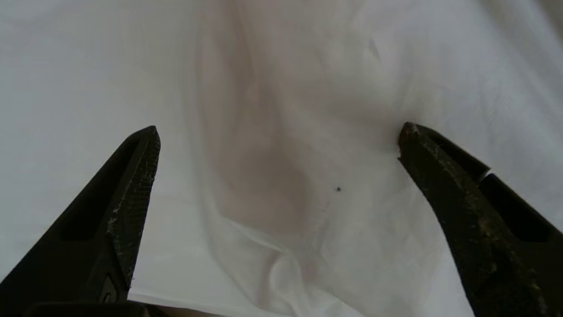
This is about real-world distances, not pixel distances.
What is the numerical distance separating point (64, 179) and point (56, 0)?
0.090 metres

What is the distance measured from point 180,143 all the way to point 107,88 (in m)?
0.047

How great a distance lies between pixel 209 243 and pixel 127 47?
0.115 meters

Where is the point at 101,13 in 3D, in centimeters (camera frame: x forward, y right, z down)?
(17.5, -9.1, -7.4)

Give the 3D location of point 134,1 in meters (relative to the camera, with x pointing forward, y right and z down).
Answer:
(0.178, -0.075, -0.081)

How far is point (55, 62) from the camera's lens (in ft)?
0.567

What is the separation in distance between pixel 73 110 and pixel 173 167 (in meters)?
0.057

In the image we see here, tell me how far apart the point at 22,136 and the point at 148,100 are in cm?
6.5

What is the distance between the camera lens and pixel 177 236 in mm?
201

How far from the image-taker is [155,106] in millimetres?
185

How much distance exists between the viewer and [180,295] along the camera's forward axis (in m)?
0.222

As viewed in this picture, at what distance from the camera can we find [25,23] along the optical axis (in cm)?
16.7

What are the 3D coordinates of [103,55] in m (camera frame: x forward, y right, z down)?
(0.178, -0.091, -0.053)

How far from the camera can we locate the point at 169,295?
0.221 metres

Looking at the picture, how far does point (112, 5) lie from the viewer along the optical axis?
17.6 centimetres

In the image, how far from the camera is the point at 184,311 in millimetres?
230

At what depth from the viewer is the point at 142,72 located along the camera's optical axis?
7.20 inches

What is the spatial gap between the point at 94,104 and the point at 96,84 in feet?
0.034
